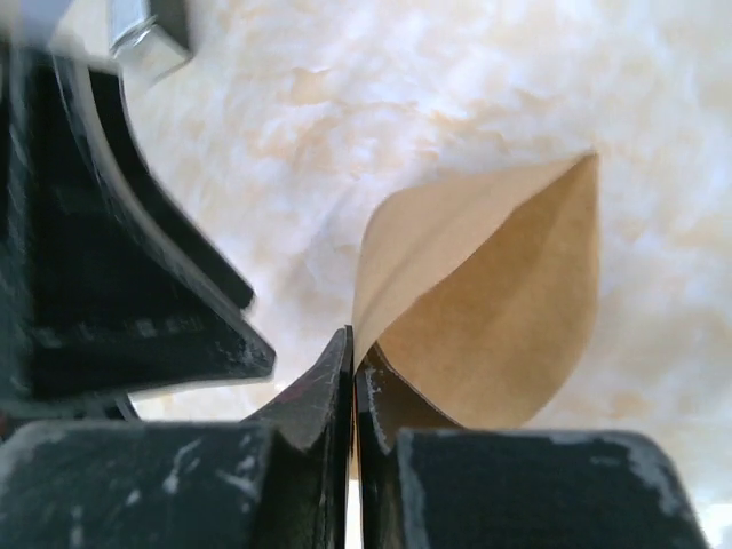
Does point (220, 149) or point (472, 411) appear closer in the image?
point (472, 411)

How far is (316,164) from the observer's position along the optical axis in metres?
0.283

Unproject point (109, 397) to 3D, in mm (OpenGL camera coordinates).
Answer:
(-80, -37, -138)

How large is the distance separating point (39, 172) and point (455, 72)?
0.218 metres

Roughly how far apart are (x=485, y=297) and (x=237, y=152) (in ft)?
0.659

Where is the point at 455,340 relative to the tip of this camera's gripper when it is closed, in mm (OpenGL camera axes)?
(47, -10, -68)

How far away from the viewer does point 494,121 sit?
0.793 ft

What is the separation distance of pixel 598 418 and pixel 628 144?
0.421ft

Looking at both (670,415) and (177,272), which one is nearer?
(177,272)

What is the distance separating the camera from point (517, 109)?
0.780 ft

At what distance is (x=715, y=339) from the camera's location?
183 mm

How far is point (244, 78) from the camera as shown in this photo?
0.325 m

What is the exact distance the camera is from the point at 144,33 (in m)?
0.320

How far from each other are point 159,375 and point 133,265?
0.127 ft

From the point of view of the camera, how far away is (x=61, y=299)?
12.7 cm

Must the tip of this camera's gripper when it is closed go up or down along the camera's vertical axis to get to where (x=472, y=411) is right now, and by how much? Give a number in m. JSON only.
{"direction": "down", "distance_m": 0.041}

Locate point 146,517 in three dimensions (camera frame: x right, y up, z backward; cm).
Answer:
(-1.5, -1.6, -3.0)

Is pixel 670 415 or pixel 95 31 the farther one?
pixel 95 31

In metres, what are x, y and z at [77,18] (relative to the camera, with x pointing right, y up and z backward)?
(-0.286, 0.257, -0.439)

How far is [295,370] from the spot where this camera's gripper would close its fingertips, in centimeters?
12.0

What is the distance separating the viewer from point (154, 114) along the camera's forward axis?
357mm

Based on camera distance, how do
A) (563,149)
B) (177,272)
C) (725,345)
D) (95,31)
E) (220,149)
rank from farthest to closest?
(95,31) → (220,149) → (563,149) → (725,345) → (177,272)

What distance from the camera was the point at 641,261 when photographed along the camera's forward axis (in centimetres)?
20.0

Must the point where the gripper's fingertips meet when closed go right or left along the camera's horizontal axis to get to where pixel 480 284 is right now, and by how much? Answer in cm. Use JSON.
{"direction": "right", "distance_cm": 6.0}

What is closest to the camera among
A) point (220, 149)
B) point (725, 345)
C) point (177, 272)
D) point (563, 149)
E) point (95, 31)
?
point (177, 272)

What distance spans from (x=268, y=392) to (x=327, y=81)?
0.661ft

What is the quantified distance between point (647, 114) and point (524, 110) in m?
0.057
